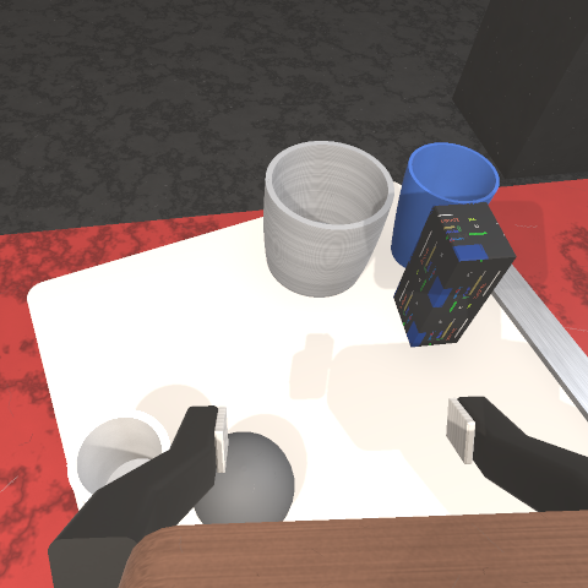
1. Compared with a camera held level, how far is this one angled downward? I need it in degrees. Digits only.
53
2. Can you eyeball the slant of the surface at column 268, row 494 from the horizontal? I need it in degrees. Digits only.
37
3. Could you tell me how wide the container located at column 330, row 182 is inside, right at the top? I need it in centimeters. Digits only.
8
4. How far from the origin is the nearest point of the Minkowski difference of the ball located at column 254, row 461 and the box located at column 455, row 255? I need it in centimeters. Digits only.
13
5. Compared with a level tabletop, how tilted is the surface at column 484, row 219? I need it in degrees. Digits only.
0
